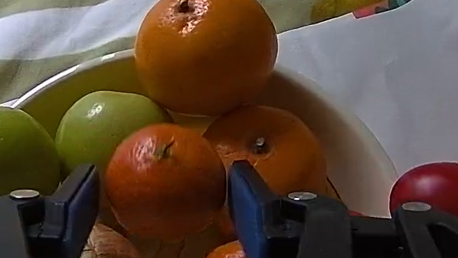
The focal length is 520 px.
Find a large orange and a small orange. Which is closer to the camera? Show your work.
Large orange: at (206, 47), depth ≈ 20.3 cm
Small orange: at (164, 183), depth ≈ 13.3 cm
Depths: 13.3 < 20.3
Closer to the camera: small orange
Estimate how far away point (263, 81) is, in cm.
21.5
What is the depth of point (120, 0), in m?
0.598
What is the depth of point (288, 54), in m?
0.293
